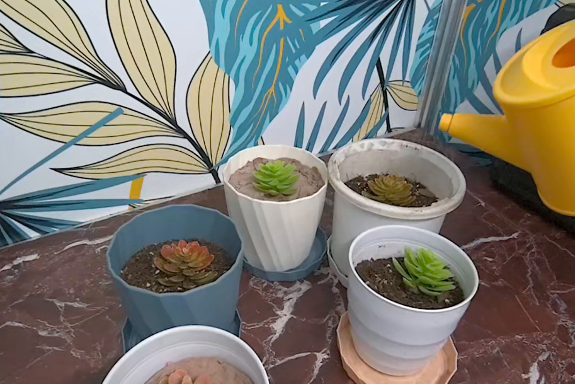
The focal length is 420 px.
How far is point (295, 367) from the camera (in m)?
0.48
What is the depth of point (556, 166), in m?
0.34
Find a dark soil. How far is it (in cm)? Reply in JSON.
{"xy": [376, 271], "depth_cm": 47.5}
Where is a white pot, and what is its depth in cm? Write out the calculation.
Location: (402, 334)
Edges: (348, 301), (472, 298)
Size in pixels = √((472 - 348)² + (301 - 298)²) = 124 px
Actual size ≈ 13.0 cm
Distance = focal length × actual size / size in pixels = 420 × 13.0 / 124 = 44.0 cm
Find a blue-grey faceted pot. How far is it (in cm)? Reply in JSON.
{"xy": [204, 305], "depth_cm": 40.2}
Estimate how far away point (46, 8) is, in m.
0.52
